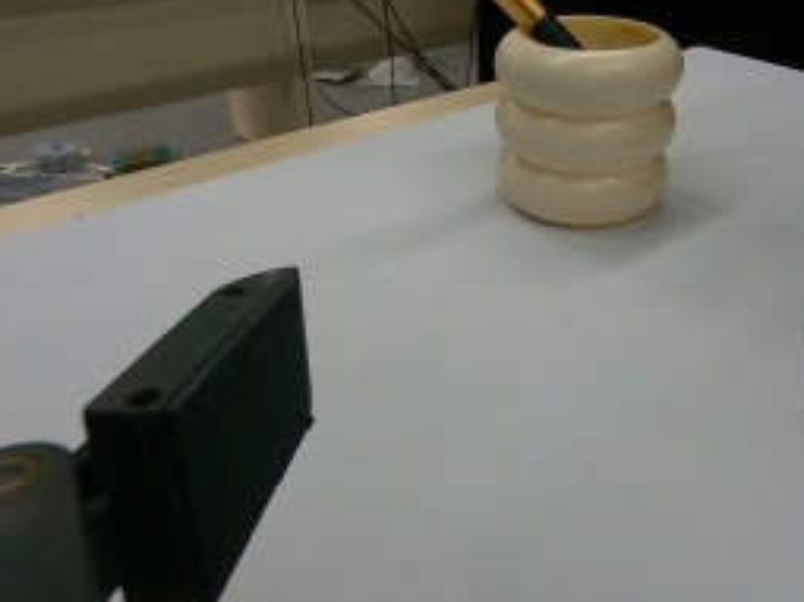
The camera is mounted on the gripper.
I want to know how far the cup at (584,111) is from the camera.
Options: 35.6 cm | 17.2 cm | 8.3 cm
35.6 cm

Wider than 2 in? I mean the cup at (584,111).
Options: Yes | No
Yes

